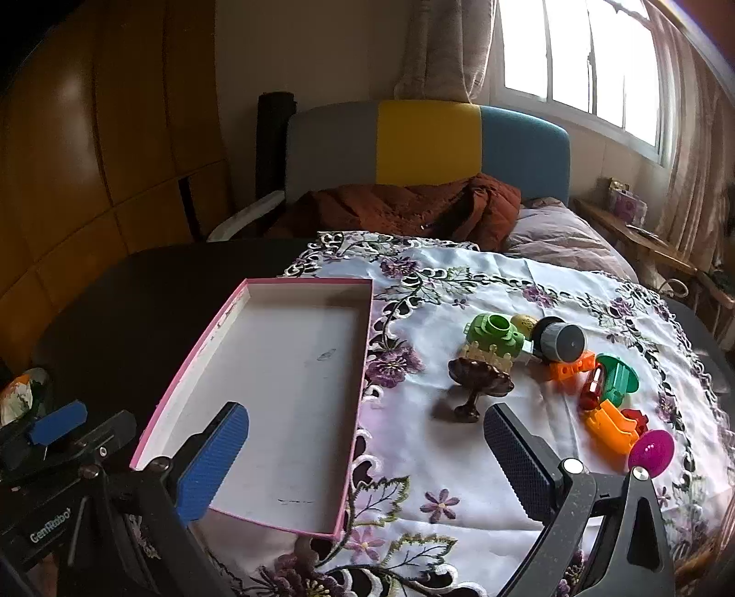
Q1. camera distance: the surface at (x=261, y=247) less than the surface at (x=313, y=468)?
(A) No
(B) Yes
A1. (A)

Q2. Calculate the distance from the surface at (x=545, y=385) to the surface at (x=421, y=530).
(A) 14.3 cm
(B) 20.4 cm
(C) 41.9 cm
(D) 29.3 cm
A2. (B)

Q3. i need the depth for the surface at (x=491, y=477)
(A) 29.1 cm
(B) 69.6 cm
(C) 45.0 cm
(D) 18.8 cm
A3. (D)

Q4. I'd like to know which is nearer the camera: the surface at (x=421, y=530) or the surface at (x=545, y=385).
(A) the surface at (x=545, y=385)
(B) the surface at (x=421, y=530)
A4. (B)

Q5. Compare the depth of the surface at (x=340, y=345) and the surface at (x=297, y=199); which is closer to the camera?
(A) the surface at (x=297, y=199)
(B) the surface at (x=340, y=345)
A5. (B)

